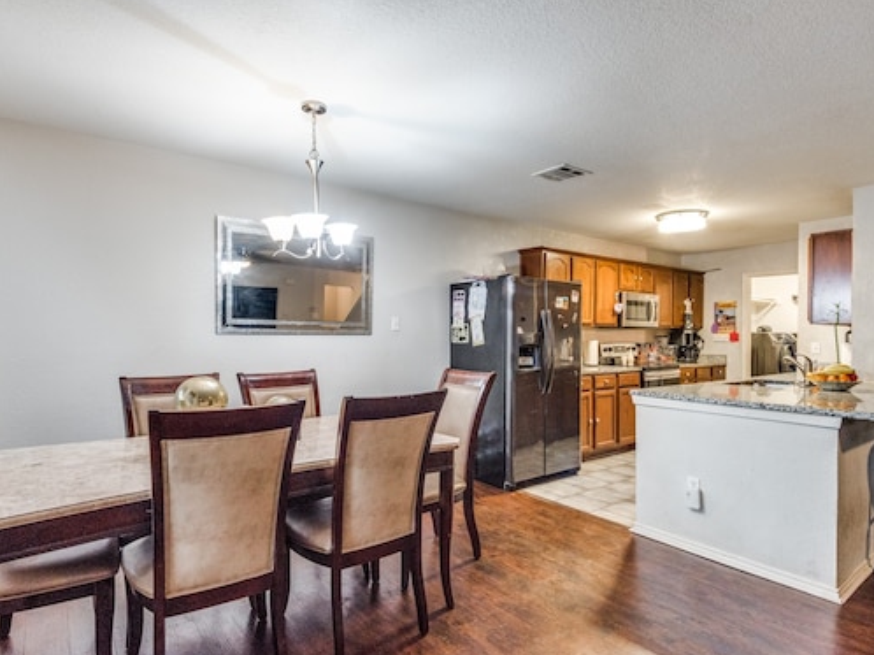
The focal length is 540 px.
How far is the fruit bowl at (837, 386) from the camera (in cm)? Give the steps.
Endpoints: (810, 383), (858, 383)
True size ≈ 28.8 cm
Size in the image = 858 − 810 = 48 px
Depth = focal length × true size / size in the image = 540 × 28.8 / 48 = 324.0 cm
